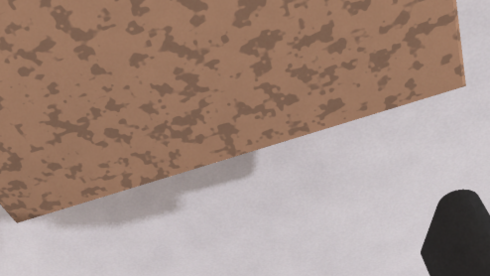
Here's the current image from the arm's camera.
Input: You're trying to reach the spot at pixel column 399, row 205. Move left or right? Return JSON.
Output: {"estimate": "right"}
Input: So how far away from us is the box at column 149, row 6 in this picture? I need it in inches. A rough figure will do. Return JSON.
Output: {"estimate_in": 4}
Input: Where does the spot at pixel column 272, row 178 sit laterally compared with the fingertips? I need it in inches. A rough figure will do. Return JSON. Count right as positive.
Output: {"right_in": 1}
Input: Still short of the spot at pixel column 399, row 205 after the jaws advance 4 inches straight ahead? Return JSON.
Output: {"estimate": false}
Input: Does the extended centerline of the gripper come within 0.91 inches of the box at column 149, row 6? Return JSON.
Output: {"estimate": false}
